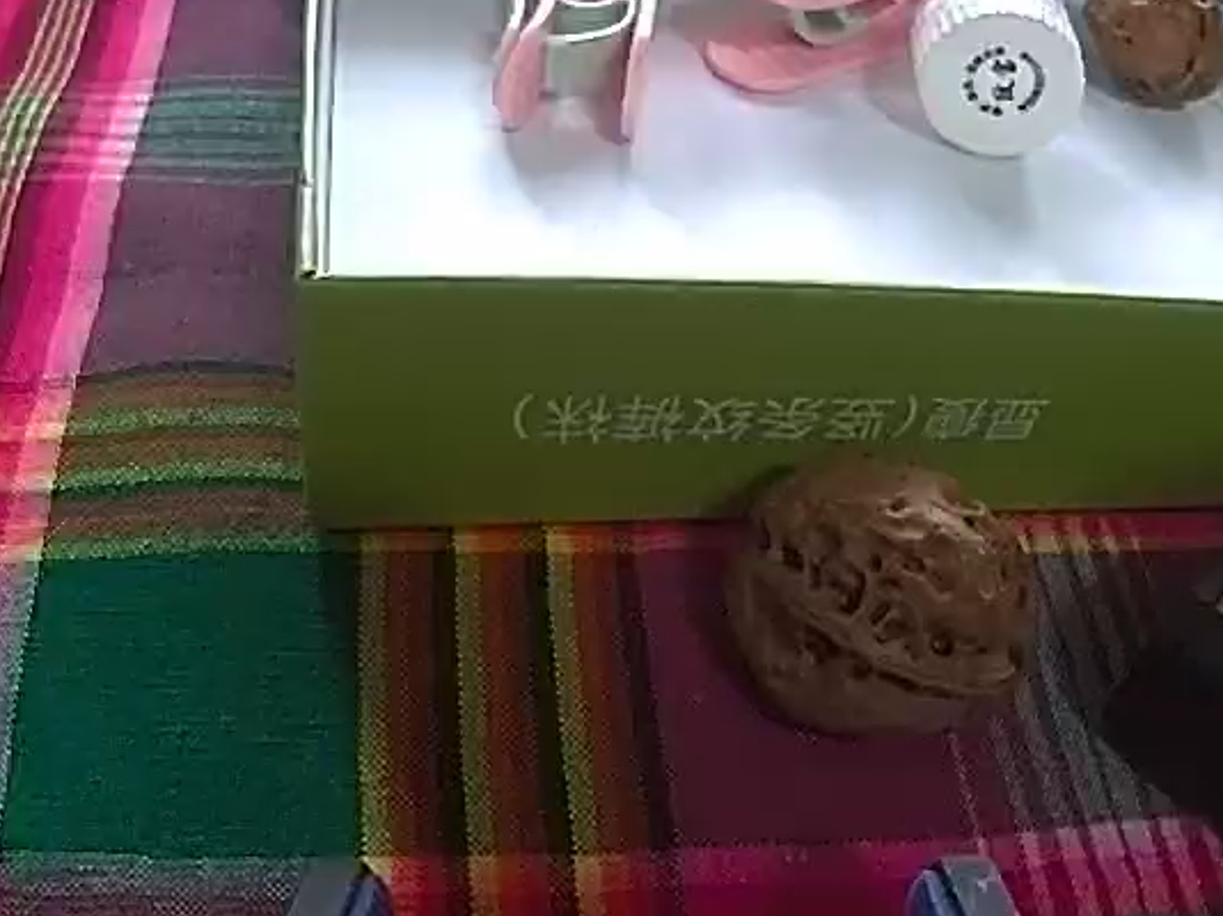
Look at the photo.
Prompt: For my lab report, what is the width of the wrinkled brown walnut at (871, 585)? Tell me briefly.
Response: 3 cm

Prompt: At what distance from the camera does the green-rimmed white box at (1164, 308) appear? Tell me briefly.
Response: Somewhere near 14 cm.

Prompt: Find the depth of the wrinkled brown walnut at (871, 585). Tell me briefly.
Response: The camera is 13 cm from the wrinkled brown walnut at (871, 585).

